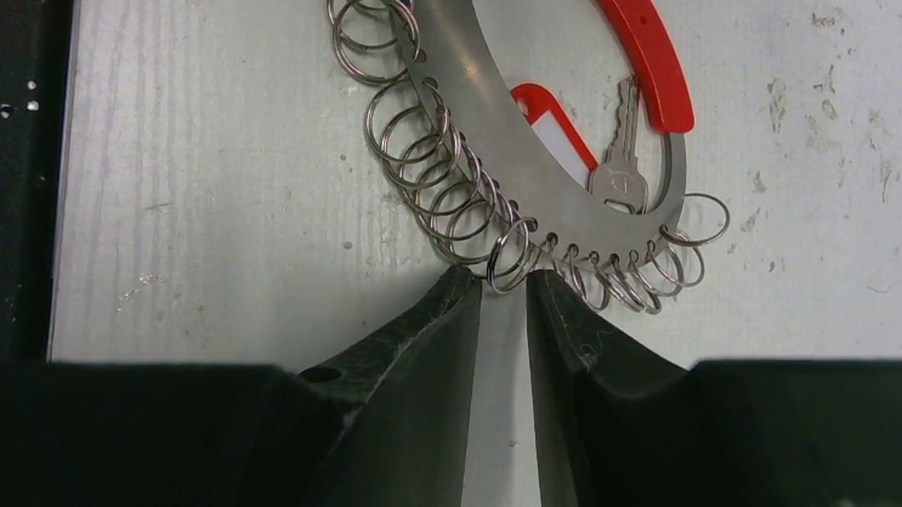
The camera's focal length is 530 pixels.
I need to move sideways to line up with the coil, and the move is 0.8 centimeters to the left.
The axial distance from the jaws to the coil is 1.5 centimeters.
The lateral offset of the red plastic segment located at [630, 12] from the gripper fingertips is 4.3 centimeters to the right.
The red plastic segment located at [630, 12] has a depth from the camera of 17.6 centimeters.
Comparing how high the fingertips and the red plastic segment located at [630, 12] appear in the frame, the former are lower.
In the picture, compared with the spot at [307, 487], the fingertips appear higher.
